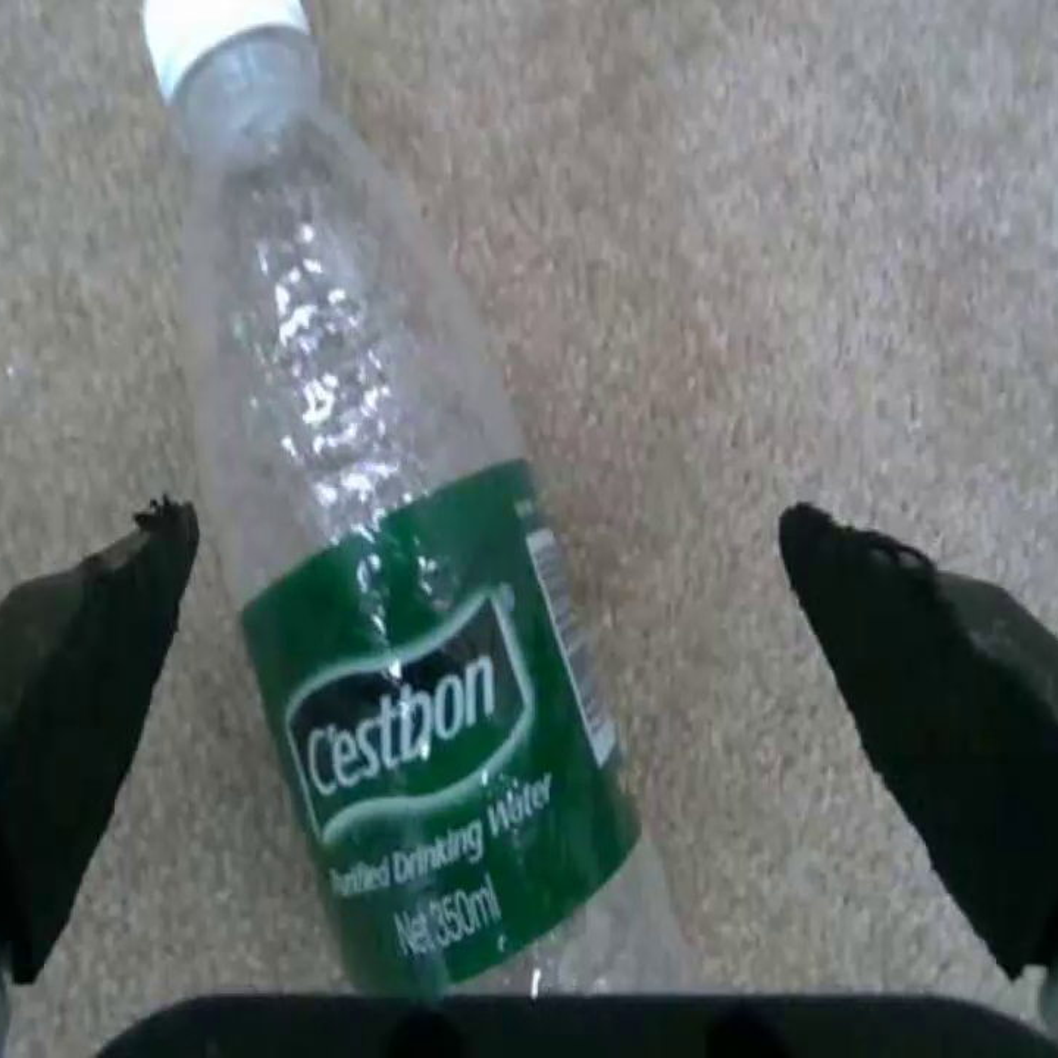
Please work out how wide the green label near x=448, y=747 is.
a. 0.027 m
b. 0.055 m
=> b
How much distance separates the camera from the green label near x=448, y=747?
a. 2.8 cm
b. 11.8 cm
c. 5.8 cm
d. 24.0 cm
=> b
